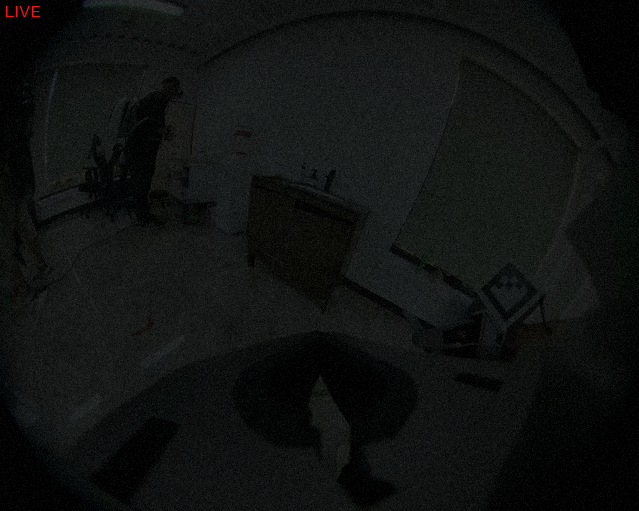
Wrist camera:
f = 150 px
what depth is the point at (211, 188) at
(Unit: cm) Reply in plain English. The z-distance from the camera to the point at (211, 188) is 171.2 centimetres.
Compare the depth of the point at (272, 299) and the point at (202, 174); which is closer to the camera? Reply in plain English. Of the point at (272, 299) and the point at (202, 174), the camera is closer to the point at (272, 299).
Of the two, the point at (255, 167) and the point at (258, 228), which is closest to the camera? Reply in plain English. Comparing the point at (255, 167) and the point at (258, 228), the smaller distance from the camera belongs to the point at (258, 228).
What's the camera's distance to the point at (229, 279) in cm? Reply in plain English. In this image, the depth of the point at (229, 279) is roughly 107.5 centimetres.
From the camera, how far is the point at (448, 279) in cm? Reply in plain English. Measured from the camera, the point at (448, 279) is 117.0 centimetres away.
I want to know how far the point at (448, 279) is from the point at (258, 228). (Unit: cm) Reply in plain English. In the real scene, the point at (448, 279) and the point at (258, 228) are separated by 174.8 centimetres, point to point.
